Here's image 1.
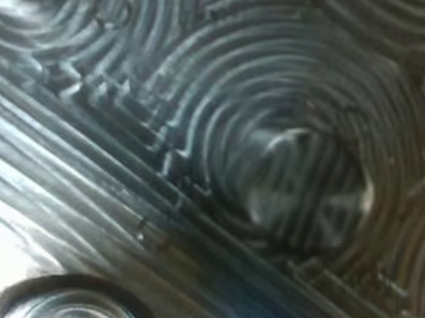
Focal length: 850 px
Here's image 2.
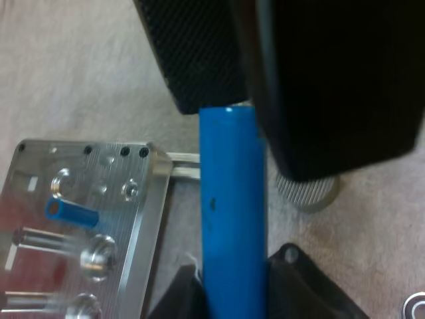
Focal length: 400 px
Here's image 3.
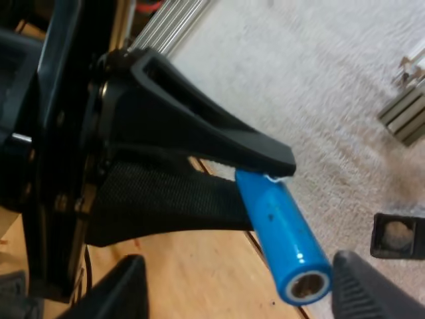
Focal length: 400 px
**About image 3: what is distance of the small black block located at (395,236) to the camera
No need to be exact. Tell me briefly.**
Depth: 0.35 metres.

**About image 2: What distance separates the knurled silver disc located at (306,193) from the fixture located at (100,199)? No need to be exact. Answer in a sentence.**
It comes to 0.18 metres.

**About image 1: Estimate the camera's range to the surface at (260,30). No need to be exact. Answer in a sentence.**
Its depth is about 0.15 metres.

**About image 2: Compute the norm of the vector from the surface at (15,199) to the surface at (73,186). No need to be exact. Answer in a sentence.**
The distance is about 0.07 metres.

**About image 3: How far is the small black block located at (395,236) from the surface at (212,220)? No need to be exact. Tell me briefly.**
Straight line: 0.25 metres.

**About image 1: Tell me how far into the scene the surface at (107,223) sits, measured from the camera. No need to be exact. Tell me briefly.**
Looks like 0.15 metres.

